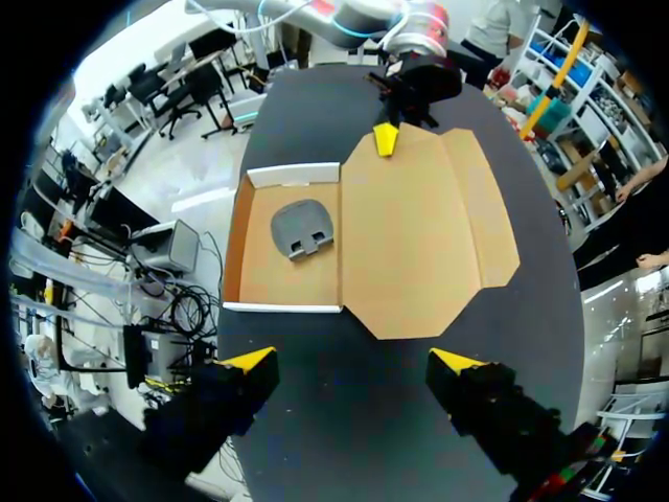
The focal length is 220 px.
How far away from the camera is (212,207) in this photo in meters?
1.138

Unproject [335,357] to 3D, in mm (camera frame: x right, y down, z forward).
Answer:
(-18, 109, 254)

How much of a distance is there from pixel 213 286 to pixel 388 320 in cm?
102.2

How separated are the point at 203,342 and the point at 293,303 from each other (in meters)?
0.910

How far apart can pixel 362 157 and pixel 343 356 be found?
0.853ft

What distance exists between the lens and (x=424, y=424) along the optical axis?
0.748 ft

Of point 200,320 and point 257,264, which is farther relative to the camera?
point 200,320

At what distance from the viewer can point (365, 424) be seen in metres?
0.229

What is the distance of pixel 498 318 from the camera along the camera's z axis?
0.270 metres

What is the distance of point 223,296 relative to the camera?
0.777ft

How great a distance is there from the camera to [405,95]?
0.706ft

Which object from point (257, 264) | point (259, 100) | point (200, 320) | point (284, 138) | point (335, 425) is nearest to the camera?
point (335, 425)

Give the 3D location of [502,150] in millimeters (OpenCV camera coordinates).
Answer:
(370, -287, 378)

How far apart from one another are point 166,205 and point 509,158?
1977 mm

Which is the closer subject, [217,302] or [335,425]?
[335,425]

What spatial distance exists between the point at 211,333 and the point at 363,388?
0.926m

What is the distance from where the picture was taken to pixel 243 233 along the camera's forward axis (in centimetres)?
28.7

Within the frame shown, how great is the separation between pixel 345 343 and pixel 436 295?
0.411ft

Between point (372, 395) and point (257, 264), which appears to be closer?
point (372, 395)

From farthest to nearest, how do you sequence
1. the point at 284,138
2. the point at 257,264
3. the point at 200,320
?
the point at 200,320
the point at 284,138
the point at 257,264

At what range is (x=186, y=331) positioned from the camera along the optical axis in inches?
33.35

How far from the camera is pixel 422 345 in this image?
0.851 feet

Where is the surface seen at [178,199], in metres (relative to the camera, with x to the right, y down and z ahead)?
(-1.270, -0.512, 1.195)
